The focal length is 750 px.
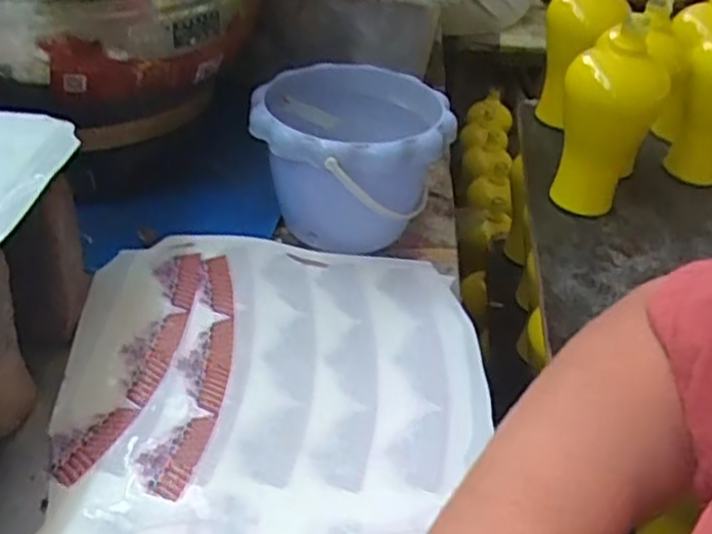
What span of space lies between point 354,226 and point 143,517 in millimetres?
276

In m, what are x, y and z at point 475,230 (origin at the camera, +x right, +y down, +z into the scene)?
(0.205, -0.062, 1.295)

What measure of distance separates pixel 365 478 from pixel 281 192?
257 mm

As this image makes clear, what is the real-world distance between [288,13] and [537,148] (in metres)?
0.446

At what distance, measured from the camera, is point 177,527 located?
0.401m

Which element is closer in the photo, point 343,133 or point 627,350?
point 627,350

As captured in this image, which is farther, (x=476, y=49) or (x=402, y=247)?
(x=476, y=49)

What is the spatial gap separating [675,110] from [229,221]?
0.528 meters

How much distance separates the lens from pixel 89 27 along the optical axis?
0.525 m

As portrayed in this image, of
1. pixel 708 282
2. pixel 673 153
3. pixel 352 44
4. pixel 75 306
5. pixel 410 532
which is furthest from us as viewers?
pixel 673 153

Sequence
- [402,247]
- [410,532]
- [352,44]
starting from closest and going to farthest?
[410,532] → [402,247] → [352,44]

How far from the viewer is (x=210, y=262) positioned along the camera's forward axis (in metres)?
0.571

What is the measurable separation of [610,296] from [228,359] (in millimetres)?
411

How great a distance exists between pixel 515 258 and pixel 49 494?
0.938 m

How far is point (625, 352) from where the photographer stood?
362 mm

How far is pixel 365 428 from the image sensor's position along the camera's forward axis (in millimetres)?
472

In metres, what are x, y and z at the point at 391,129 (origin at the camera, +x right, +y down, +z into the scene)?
(0.031, -0.119, 0.653)

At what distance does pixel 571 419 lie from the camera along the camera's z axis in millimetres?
345

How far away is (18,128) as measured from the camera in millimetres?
466

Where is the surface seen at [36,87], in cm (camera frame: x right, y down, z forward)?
(-21.5, -12.1, 50.6)

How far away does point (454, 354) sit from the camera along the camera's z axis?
0.538 metres

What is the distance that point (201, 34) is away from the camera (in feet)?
1.775

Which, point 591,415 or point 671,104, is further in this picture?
point 671,104
